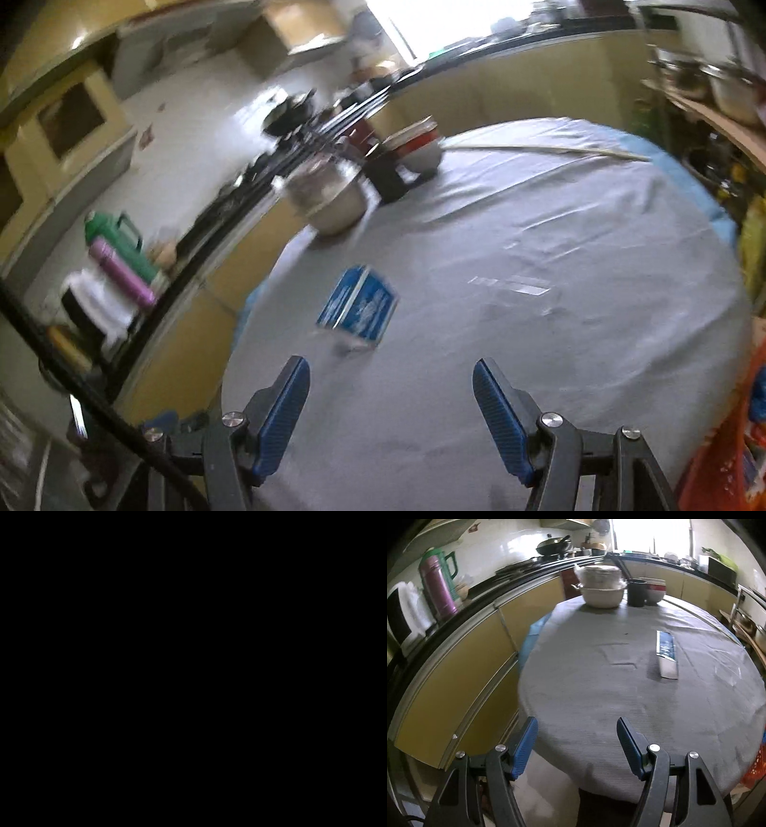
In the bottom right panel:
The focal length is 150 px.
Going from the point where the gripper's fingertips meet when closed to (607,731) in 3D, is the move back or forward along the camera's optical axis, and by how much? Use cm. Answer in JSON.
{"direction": "forward", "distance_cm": 7.6}

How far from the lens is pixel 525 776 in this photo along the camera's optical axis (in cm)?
67.0

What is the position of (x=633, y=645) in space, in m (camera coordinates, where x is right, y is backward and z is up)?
(0.139, -0.324, 0.087)

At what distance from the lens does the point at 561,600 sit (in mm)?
687

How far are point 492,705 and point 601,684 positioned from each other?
0.418 m

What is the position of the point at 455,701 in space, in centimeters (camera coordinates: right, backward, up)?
(-35.8, -32.1, -6.1)

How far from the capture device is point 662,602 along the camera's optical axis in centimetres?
49.6

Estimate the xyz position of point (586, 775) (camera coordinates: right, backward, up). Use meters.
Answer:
(0.015, -0.170, -0.129)

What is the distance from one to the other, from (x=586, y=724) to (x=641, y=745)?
0.149 metres

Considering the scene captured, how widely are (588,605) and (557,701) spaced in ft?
1.376

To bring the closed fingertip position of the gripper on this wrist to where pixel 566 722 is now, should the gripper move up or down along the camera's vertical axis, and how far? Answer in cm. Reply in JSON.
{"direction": "down", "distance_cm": 2.9}

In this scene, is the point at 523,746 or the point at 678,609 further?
the point at 678,609

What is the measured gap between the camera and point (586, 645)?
1.114 feet

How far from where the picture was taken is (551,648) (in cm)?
34.8

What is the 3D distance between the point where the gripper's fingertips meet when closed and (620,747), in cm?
10.5

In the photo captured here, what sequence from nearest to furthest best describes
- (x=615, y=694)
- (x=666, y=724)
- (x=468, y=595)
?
(x=666, y=724), (x=615, y=694), (x=468, y=595)

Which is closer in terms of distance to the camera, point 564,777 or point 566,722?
point 566,722

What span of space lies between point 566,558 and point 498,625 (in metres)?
0.797

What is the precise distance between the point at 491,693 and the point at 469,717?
123mm

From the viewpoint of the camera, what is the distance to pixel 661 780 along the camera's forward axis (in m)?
0.046

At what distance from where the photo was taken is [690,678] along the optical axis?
0.794 feet

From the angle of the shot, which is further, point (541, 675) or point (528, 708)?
point (541, 675)

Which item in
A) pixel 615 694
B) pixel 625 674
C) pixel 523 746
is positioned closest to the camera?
pixel 523 746

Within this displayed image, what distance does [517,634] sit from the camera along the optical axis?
49.9 centimetres

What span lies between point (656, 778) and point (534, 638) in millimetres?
404

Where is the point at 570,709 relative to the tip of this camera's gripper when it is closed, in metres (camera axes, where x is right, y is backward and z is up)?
(-0.009, -0.107, -0.012)

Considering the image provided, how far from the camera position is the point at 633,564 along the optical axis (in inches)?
40.84
